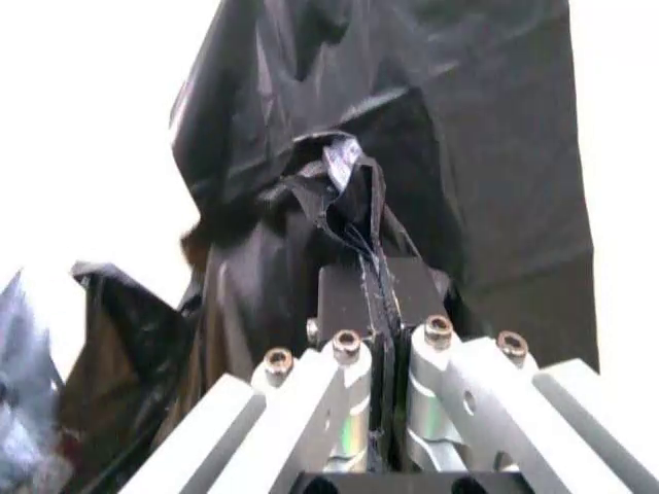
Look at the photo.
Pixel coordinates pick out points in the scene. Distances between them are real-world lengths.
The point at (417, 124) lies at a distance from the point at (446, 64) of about 33 millimeters.
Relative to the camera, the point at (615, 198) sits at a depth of 239 millimeters.
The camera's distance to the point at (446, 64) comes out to 221 millimeters.
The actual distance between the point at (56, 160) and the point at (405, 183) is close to 406 millimeters.
